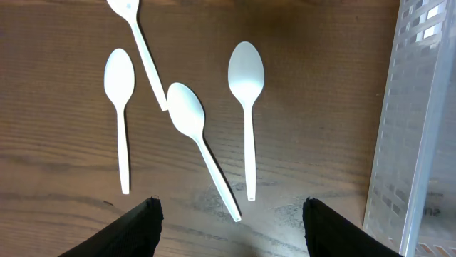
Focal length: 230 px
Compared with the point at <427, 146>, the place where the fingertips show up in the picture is lower.
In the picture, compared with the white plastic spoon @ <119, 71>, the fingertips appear lower.
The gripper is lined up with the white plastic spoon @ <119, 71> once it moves 12.5 cm left and 1.6 cm up.
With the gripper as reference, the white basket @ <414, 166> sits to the right.
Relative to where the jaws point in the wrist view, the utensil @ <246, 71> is 2.0 cm up.
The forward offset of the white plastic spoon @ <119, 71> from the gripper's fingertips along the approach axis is 19.1 cm.
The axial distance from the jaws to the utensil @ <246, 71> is 17.2 cm.
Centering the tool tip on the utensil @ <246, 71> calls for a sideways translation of 1.7 cm right.
